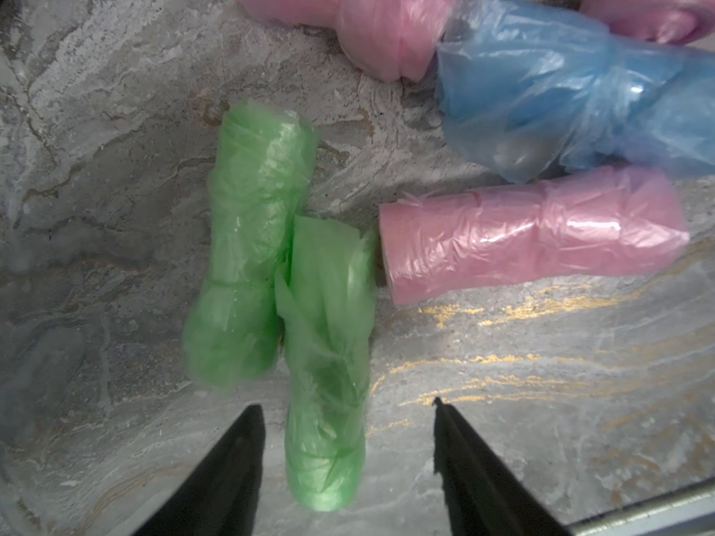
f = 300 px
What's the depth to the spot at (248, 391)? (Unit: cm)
Roughly 17 cm.
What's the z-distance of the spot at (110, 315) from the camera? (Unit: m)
0.17 m or so.
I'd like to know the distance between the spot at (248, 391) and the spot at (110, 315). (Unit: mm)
Roughly 90 mm in a straight line.
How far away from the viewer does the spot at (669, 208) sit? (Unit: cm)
The spot at (669, 208) sits about 10 cm away.
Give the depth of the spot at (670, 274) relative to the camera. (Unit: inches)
It's about 5 in away.
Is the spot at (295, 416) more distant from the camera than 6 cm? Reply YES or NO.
YES.
